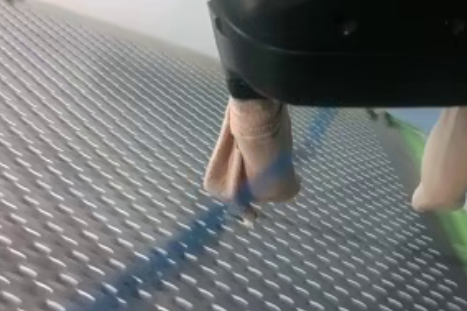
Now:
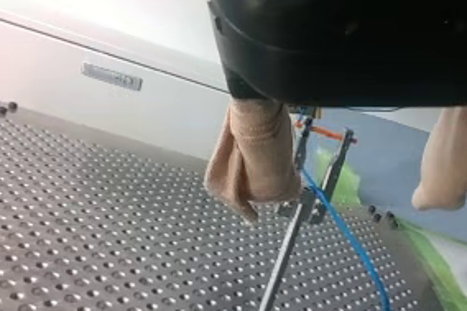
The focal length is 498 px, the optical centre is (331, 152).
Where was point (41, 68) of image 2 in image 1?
out of view
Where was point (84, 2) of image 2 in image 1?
out of view
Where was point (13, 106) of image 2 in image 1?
out of view
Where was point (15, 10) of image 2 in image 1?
out of view
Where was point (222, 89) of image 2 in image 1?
out of view
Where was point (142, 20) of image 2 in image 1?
out of view
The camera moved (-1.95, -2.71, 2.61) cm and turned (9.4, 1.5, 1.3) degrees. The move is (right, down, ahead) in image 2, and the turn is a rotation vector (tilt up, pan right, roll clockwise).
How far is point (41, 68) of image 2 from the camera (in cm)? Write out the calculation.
Match in image 1: out of view, so can't triangulate
Estimated depth ≈ 103.2 cm
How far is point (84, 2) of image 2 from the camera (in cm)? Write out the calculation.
Match in image 1: out of view, so can't triangulate
Estimated depth ≈ 119.5 cm
